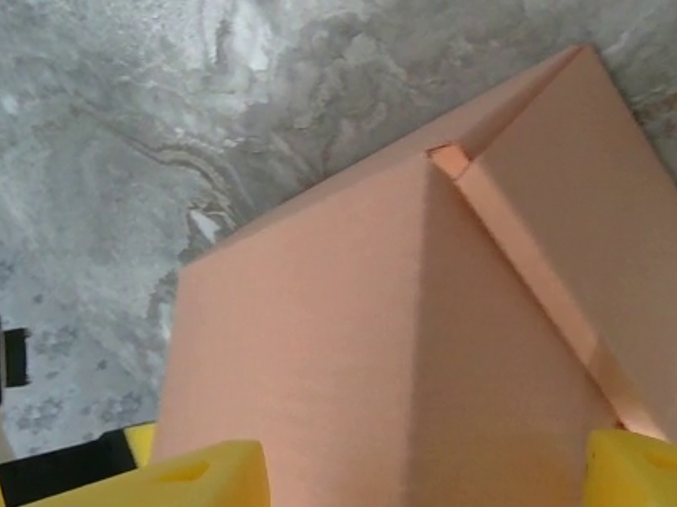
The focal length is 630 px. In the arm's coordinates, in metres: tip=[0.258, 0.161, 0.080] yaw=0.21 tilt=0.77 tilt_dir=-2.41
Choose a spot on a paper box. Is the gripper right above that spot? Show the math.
Paper box: pixel (504, 289)
Spot straight below the gripper: (425, 465)
Gap right in the image: about -0.003 m
Gap up in the image: about 0.019 m
Image right, in the arm's axes = (cos(yaw), sin(yaw)) = (cos(0.21), sin(0.21)) = (0.978, 0.208)
Image up, in the arm's axes = (-sin(yaw), cos(yaw)) = (-0.208, 0.978)
Move = gap right * image right + gap up * image up = -0.003 * (0.978, 0.208) + 0.019 * (-0.208, 0.978) = (-0.007, 0.018) m
Target = tip + move = (0.258, 0.161) + (-0.007, 0.018) = (0.251, 0.179) m
Length of the move = sqrt((-0.007)^2 + 0.018^2) = 0.019 m
Lined up (within 0.02 m)? 0.019 < 0.02, so yes
